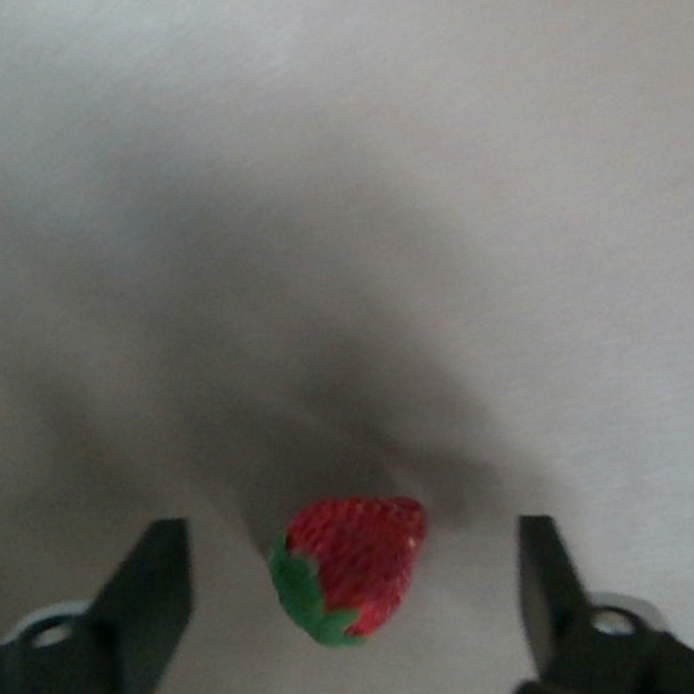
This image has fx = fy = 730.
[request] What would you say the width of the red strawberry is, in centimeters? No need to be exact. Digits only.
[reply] 3
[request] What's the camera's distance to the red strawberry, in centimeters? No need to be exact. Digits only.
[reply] 16
